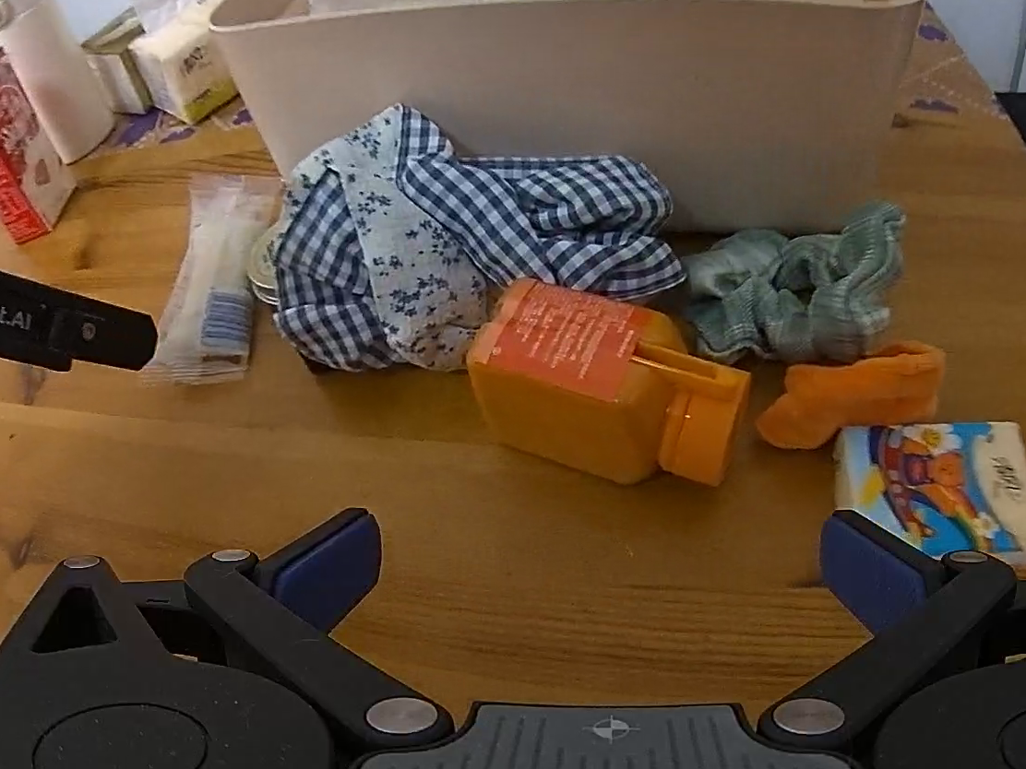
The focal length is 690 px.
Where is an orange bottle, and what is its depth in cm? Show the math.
Pixel: (596, 384)
Endpoints: (471, 350), (736, 424)
Span in pixels = √((736 - 471)² + (424 - 350)²) = 275 px
Real span ≈ 7.8 cm
Depth = focal length · real span / span in pixels = 690 · 7.8 / 275 = 19.6 cm
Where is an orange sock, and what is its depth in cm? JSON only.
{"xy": [893, 384], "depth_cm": 19.5}
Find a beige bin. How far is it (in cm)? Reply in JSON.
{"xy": [638, 47], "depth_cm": 20.7}
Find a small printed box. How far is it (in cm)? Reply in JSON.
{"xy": [949, 489], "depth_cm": 19.1}
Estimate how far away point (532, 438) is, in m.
0.218
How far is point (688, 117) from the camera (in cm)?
23.0
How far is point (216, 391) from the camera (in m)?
0.258
